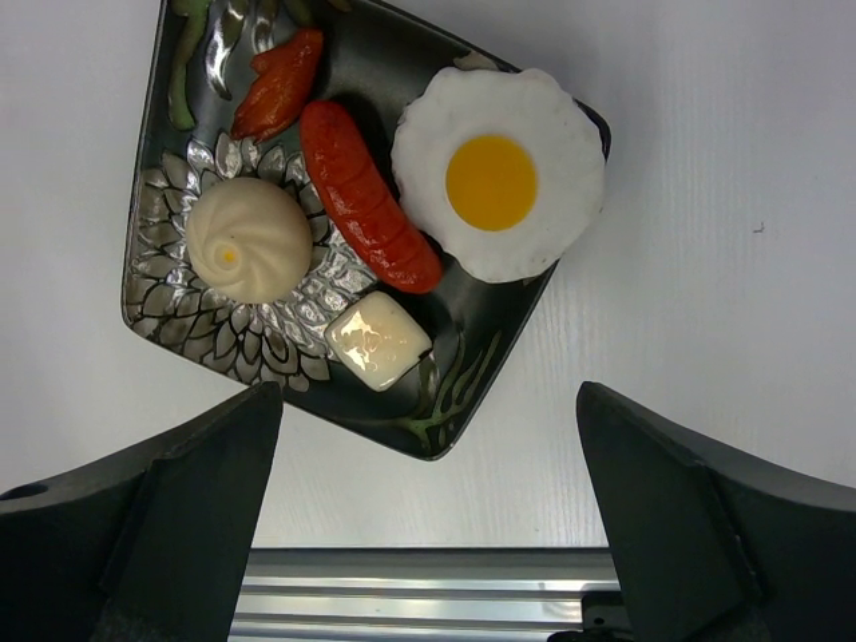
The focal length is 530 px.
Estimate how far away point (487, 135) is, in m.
0.210
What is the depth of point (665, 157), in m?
0.227
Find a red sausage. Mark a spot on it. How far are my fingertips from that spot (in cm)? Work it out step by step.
Where the fingertips would meet: at (427, 395), depth ~ 14.9 cm
Red sausage: at (361, 206), depth ~ 22.2 cm
Ahead = object depth - fingertip depth = 22.2 - 14.9 = 7.3 cm
Right of the fingertips ~ -2.9 cm
Down from the fingertips ~ -7.0 cm
Distance = sqrt(ahead**2 + right**2 + down**2) = sqrt(7.3**2 + (-2.9)**2 + (-7.0)**2) = 10.5 cm
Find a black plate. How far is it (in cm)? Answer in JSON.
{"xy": [384, 54], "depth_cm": 21.3}
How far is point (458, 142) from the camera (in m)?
0.216
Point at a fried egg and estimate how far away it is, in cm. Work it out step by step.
Position in the image: (498, 157)
Edges: (423, 95), (577, 236)
Apparent size = sqrt((577 - 423)**2 + (236 - 95)**2) = 209 px
True size ~ 8.6 cm
Depth = focal length * true size / apparent size = 530 * 8.6 / 209 = 21.8 cm
